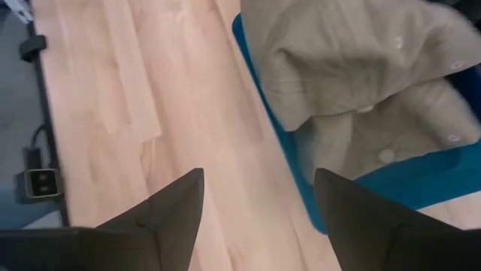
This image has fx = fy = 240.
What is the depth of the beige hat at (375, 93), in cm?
22.0
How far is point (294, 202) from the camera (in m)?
0.302
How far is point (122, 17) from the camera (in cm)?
40.2
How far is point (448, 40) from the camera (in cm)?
18.2
